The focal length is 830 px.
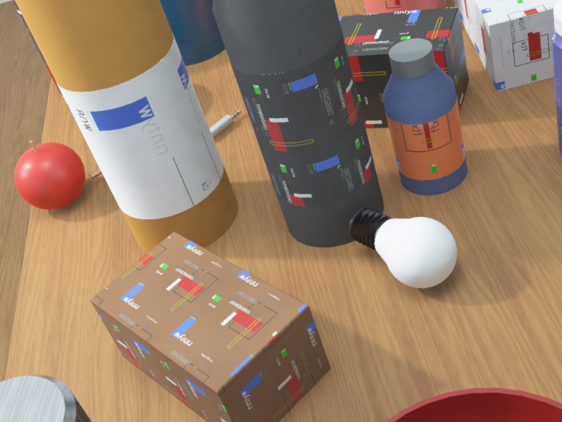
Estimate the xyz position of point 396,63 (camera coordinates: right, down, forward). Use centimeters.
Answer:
(7.9, -10.1, 56.6)

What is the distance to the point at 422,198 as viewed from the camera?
621 mm

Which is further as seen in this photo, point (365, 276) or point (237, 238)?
point (237, 238)

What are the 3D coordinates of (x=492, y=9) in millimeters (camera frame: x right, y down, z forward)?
(172, -164, 675)

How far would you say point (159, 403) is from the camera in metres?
0.54

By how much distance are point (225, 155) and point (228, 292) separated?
24.6cm

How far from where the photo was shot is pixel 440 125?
582mm

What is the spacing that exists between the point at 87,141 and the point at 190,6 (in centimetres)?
29.5

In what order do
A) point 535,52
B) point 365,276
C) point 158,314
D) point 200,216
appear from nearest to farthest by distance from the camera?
point 158,314 → point 365,276 → point 200,216 → point 535,52

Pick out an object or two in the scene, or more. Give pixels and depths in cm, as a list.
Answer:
- bulb [407, 246]: 52.5 cm
- bottle [424, 120]: 57.7 cm
- plug [223, 124]: 76.0 cm
- box [213, 334]: 48.5 cm

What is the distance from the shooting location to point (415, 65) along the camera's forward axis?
0.56 meters

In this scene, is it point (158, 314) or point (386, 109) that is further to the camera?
point (386, 109)

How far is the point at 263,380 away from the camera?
476 millimetres

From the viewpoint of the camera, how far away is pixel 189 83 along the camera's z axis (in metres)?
0.60

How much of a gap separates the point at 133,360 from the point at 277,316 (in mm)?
130

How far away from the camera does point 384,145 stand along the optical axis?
68.4 cm

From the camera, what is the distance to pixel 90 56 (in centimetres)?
53.4
